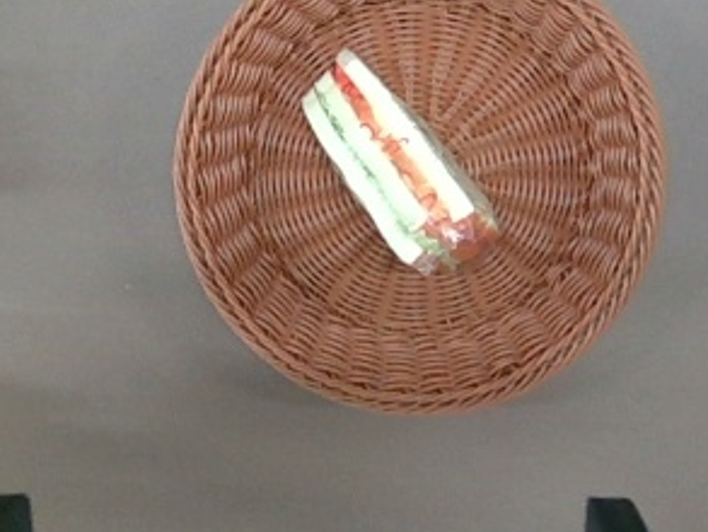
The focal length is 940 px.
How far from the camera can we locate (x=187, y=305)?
639 millimetres

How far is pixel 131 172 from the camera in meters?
0.622

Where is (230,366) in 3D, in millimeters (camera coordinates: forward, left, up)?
(647, 83, -67)

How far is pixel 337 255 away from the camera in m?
0.612

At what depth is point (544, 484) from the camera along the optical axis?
0.651 m

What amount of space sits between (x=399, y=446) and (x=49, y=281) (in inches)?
10.35

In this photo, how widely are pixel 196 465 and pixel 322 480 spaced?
0.088 m

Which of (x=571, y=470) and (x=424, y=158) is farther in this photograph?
(x=571, y=470)

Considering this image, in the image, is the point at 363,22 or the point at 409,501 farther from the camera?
the point at 409,501

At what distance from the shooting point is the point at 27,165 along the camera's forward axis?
2.050 feet

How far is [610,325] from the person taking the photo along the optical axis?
1.859 feet

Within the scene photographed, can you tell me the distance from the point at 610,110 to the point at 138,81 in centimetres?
30.0

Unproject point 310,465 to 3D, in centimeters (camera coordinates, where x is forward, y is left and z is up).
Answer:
(65.9, 2.9, -13.7)

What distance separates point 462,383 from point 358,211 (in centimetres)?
12.7

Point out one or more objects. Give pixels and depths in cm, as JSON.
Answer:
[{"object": "sandwich", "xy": [402, 165], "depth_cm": 50.7}, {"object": "round reddish-brown wicker basket", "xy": [250, 151], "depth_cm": 59.8}]

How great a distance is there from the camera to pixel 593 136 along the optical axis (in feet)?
1.891

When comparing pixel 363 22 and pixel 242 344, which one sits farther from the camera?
pixel 242 344

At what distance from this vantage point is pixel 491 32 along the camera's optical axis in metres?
0.573
